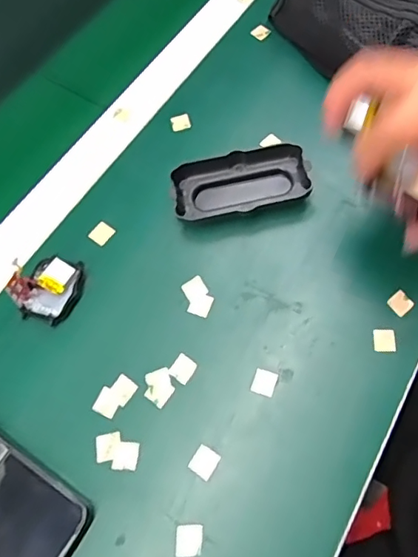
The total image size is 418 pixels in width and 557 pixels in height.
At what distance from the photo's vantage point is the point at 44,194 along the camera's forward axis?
0.45m

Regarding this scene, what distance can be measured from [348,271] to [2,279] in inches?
10.57

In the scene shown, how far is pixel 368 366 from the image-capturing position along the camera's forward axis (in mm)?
366

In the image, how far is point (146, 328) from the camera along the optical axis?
0.40m

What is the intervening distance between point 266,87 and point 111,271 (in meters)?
0.22

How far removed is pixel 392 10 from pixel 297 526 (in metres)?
0.39

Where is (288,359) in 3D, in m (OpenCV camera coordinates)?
(0.060, 0.056, 0.378)

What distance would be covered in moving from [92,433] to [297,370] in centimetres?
14.4

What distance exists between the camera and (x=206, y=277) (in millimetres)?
405

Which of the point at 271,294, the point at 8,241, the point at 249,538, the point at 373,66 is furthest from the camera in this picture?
the point at 8,241

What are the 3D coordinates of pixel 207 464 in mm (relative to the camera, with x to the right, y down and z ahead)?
(4, 117, 370)

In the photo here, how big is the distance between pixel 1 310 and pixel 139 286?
101 mm

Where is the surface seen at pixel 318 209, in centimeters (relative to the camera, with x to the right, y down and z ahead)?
(9.3, -5.9, 41.0)

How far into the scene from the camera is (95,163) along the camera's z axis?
0.45 metres

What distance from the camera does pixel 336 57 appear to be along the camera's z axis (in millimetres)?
408

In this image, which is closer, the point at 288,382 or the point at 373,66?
the point at 373,66

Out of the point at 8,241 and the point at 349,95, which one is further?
the point at 8,241

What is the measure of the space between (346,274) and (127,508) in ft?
0.70

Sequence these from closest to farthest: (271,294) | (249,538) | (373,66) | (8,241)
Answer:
(373,66) < (249,538) < (271,294) < (8,241)

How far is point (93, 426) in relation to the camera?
0.39m

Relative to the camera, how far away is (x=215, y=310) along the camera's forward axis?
0.40 m

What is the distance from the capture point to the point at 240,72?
46.1 centimetres
